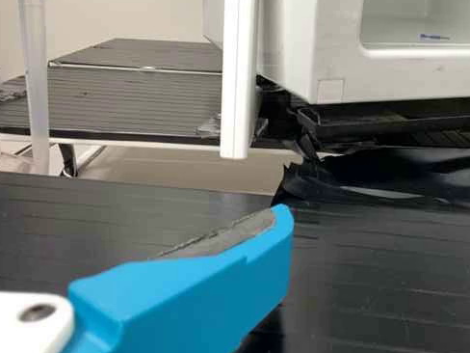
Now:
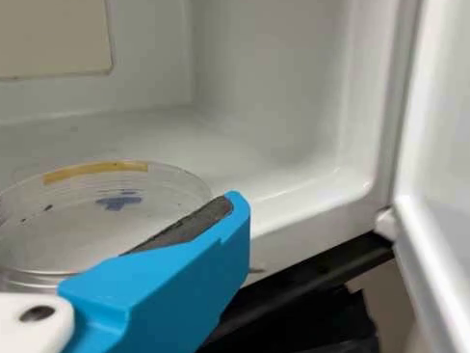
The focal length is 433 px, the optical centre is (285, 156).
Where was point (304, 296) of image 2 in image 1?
out of view
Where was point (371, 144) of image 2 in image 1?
out of view
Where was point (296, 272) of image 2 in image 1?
out of view
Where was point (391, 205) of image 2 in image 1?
out of view
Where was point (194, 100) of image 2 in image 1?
[425, 10]
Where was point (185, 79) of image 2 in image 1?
out of view
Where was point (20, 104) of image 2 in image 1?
hidden
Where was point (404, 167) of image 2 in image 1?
out of view
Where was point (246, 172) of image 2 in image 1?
out of view
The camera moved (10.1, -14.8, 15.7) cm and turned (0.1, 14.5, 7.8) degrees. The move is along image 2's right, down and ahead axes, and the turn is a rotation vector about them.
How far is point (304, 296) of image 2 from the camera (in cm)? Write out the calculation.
Match in image 1: out of view, so can't triangulate
Depth by eye ≈ 27.3 cm
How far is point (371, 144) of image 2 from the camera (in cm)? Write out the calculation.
Match in image 1: out of view, so can't triangulate
Depth by eye ≈ 29.5 cm
